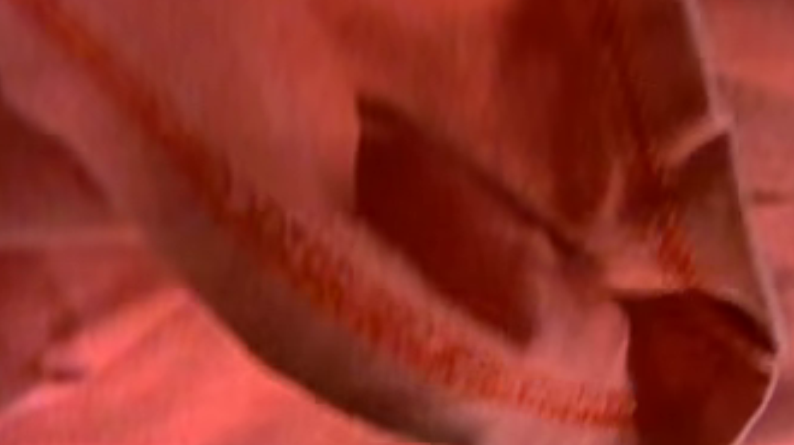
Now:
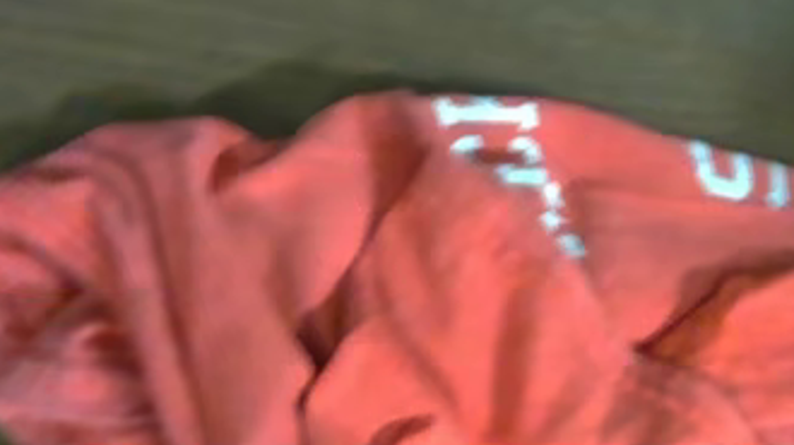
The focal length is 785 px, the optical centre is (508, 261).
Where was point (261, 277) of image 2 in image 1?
out of view
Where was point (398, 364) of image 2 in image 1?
out of view
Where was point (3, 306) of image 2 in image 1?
out of view
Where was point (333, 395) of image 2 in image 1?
out of view
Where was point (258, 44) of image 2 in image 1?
out of view
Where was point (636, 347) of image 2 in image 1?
out of view
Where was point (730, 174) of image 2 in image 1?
out of view
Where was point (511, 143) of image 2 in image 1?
out of view
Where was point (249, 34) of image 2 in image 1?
out of view
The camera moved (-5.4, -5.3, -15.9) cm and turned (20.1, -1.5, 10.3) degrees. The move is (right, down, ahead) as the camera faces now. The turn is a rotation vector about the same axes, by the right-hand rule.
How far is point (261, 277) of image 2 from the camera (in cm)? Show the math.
Same point in image 1: out of view, so can't triangulate
Estimated depth: about 20.9 cm
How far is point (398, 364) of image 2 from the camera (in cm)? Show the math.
Same point in image 1: out of view, so can't triangulate
Estimated depth: about 22.5 cm
